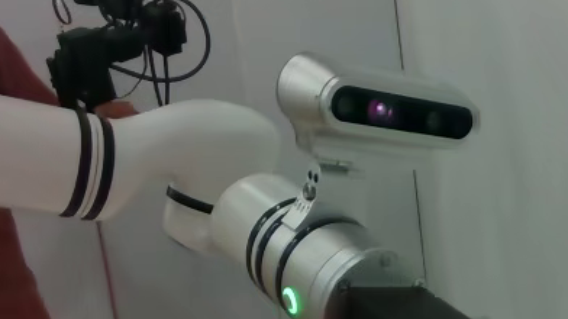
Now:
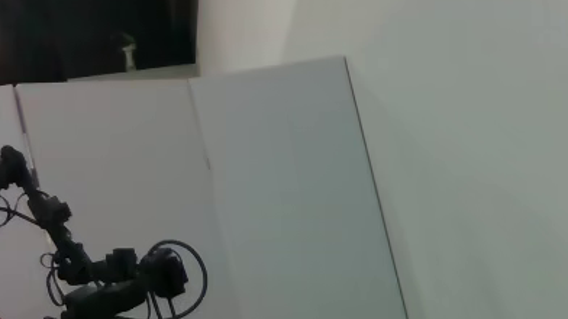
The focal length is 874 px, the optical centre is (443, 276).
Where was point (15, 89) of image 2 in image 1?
out of view
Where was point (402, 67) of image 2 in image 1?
out of view
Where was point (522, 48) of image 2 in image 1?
out of view
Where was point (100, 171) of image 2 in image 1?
out of view
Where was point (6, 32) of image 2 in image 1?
out of view
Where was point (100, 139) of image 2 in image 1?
out of view
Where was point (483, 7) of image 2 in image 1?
out of view
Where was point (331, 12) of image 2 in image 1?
out of view
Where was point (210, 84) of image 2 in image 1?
out of view
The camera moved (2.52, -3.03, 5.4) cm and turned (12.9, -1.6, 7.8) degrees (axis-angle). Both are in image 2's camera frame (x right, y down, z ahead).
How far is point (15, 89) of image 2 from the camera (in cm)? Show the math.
Match in image 1: out of view, so can't triangulate
Depth by eye ≈ 159.2 cm
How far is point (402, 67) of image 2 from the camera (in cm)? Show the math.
Match in image 1: out of view, so can't triangulate
Depth by eye ≈ 149.1 cm
